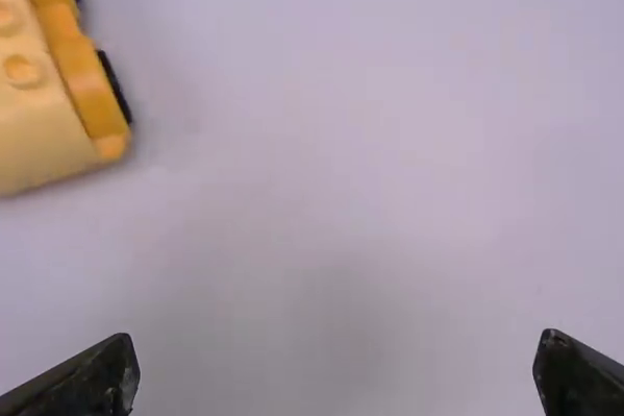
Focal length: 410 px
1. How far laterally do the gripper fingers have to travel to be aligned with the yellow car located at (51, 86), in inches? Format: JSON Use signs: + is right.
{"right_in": -3.2}
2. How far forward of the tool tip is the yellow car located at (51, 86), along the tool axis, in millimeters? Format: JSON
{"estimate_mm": 48}
